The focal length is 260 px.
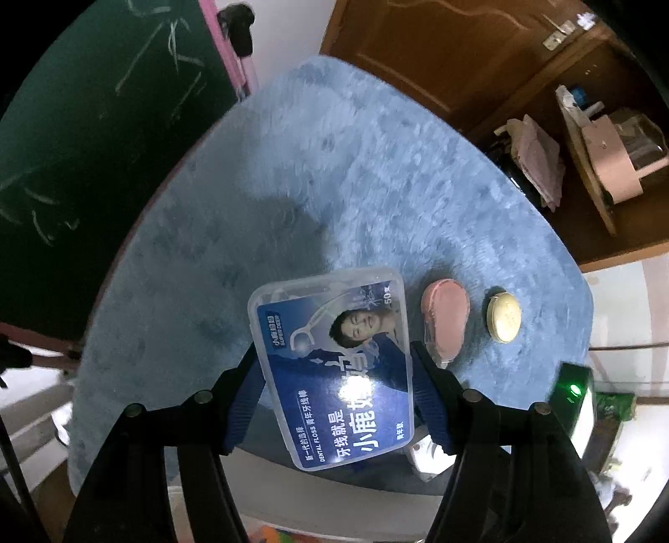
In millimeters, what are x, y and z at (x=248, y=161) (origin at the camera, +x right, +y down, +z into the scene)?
(-74, -101, 194)

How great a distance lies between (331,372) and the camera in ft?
0.310

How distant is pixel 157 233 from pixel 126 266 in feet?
0.129

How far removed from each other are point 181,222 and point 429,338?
8.89 inches

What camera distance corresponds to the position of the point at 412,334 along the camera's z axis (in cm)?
20.8

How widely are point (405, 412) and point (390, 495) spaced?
154mm

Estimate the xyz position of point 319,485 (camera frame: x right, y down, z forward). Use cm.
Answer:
(-1.3, 17.3, 16.4)

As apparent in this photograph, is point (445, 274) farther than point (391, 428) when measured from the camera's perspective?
Yes

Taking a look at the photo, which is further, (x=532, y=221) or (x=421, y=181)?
(x=532, y=221)

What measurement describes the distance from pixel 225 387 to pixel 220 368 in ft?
0.338

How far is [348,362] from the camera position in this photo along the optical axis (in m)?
0.095

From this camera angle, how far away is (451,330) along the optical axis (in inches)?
7.99

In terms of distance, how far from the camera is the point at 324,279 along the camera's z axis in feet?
0.304

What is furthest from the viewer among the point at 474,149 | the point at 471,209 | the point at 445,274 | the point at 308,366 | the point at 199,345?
the point at 474,149

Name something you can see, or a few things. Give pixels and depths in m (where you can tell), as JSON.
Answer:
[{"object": "pink oval case", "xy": [445, 320], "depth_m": 0.203}, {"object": "brown wooden door", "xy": [439, 54]}, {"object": "clear dental floss box", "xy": [335, 368]}, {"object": "gold oval case", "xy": [504, 318], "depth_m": 0.221}, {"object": "green chalkboard", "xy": [84, 146]}, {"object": "green light", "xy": [575, 391]}]

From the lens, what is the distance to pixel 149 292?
0.161m

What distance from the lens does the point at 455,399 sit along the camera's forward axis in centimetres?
7.3

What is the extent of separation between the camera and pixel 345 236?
20.6 cm
